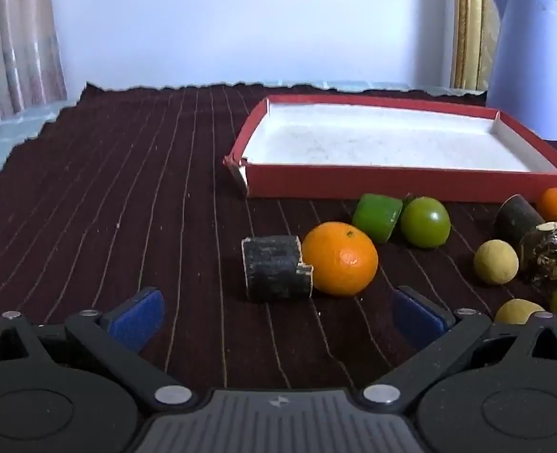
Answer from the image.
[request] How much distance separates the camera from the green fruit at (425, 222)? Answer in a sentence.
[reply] The green fruit at (425, 222) sits about 210mm away.
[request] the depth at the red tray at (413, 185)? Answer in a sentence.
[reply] It's roughly 256mm from the lens.
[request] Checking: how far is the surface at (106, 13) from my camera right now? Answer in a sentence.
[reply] The surface at (106, 13) sits about 856mm away.
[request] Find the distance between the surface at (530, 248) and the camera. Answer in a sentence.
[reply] The camera is 179mm from the surface at (530, 248).
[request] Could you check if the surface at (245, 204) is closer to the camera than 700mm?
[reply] Yes.
